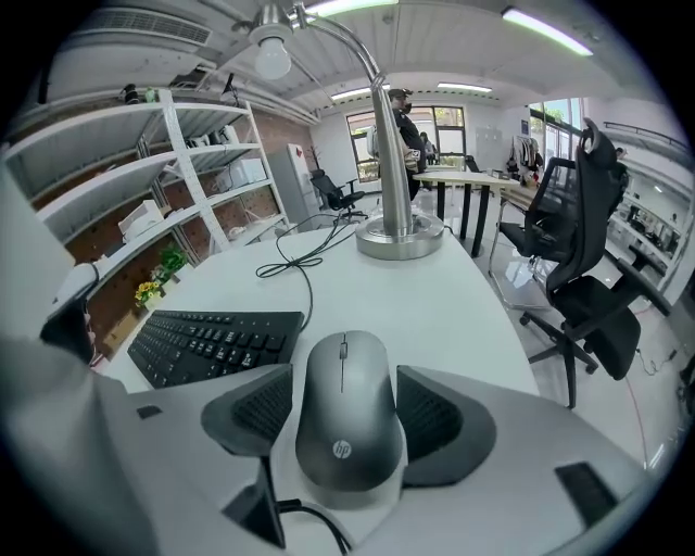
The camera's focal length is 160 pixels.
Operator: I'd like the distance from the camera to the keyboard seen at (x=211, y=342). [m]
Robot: Approx. 0.149 m
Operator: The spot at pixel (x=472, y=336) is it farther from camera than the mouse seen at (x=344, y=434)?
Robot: Yes
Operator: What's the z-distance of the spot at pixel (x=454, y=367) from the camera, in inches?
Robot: Approx. 4.1 in
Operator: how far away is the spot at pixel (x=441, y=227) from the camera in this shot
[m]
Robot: Approx. 0.229 m
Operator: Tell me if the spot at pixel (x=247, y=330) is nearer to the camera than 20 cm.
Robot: Yes
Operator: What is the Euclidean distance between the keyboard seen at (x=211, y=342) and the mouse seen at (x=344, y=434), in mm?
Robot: Approx. 174 mm
